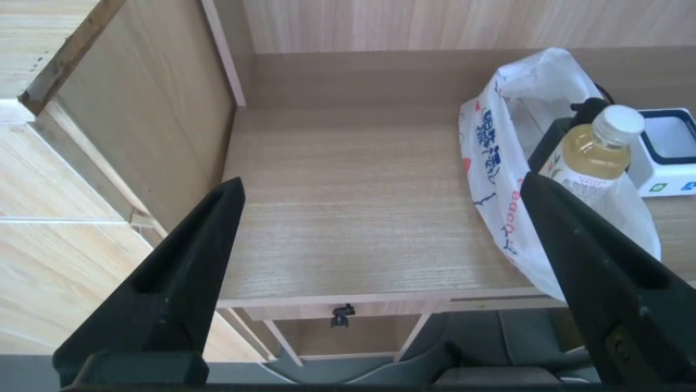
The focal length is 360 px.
Query: How far into the scene is the spot at column 679, row 220, counting from the camera in inches? Digits only.
Result: 19.2
Query: From where this photo was taken, how far away is the spot at column 119, row 121 in inches? Digits only.
Result: 12.6
Query: Checking: how far is the spot at column 465, row 283 from my camera right now in inches? Digits only.
Result: 17.1
Query: At what distance from the camera does the spot at column 204, row 44 appear in inches? Digits only.
Result: 19.2
